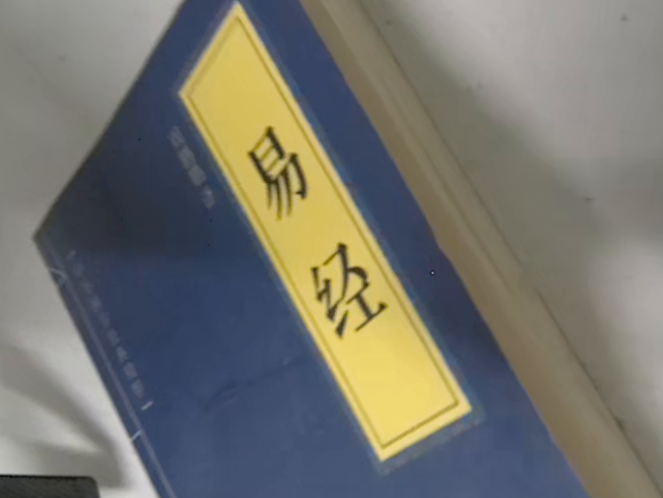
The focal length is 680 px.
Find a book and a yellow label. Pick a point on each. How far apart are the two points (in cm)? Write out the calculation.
Book: pixel (376, 436), depth: about 14.4 cm
Yellow label: pixel (342, 284), depth: about 14.3 cm
Offset in the image plane: about 3.1 cm
Depth offset = 14.4 - 14.3 = 0.1 cm
Total distance = sqrt(offset in the image plane^2 + depth offset^2) = sqrt(3.1^2 + 0.1^2) = 3.1 cm
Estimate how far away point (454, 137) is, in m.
0.144
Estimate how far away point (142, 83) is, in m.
0.167
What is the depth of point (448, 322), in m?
0.131
